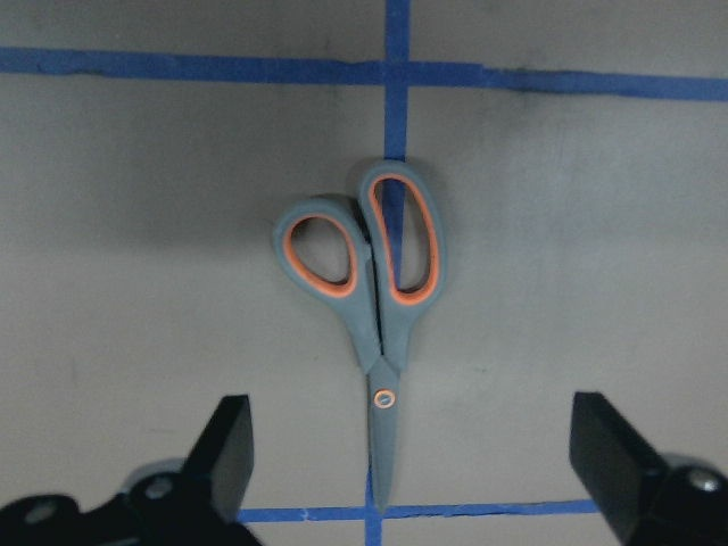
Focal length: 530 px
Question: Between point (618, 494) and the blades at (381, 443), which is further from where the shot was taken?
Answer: the blades at (381, 443)

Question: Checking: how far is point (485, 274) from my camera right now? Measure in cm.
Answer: 27.5 cm

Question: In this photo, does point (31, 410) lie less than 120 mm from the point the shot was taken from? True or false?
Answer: false

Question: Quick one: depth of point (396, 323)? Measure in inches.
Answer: 10.8 in

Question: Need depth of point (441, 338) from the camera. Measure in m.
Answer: 0.287 m

